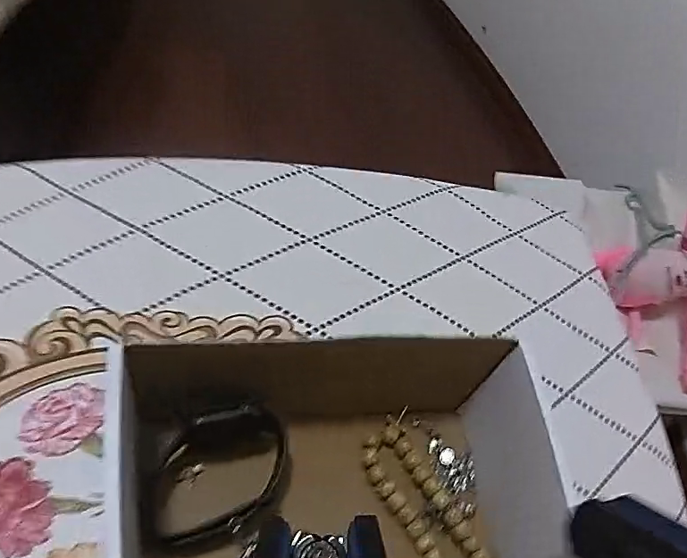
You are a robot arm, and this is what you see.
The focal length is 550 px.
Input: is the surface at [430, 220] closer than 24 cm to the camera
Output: No.
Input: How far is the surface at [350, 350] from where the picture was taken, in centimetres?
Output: About 22.5 cm.
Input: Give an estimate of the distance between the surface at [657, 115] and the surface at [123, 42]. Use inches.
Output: About 49.6 in.
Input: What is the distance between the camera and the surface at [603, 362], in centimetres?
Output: About 34.7 cm.
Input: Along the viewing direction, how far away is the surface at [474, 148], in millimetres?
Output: About 1316 mm.
